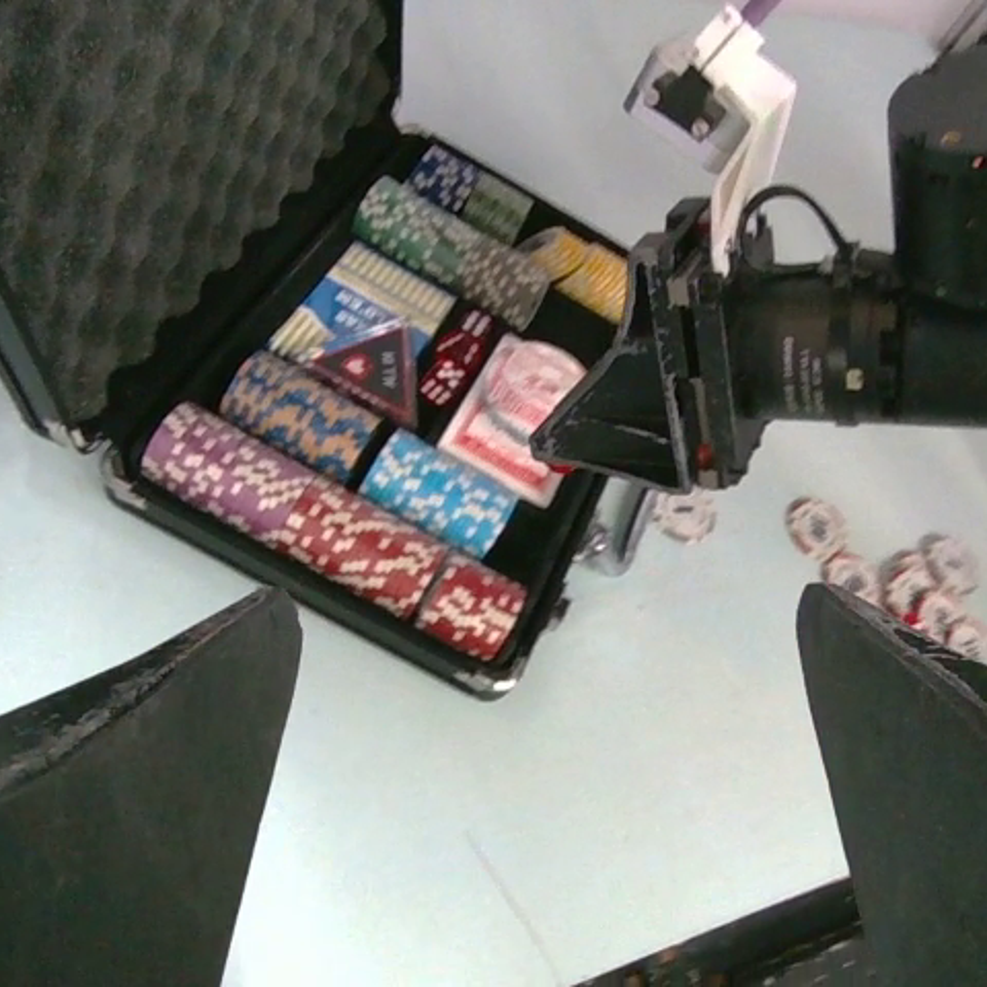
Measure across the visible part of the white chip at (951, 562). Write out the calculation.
Actual span: about 4.4 cm
Edge pixels: (932, 536), (974, 592)
Span in pixels = sqrt((974 - 932)^2 + (592 - 536)^2) = 70 px
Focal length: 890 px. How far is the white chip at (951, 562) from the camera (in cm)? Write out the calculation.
Depth = focal length * actual span / span in pixels = 890 * 4.4 / 70 = 55.9 cm
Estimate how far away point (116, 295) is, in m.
0.366
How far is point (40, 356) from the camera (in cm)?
32.6
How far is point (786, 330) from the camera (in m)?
0.304
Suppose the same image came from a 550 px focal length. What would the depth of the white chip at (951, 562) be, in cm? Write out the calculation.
Depth = focal length * actual span / span in pixels = 550 * 4.4 / 70 = 34.6 cm
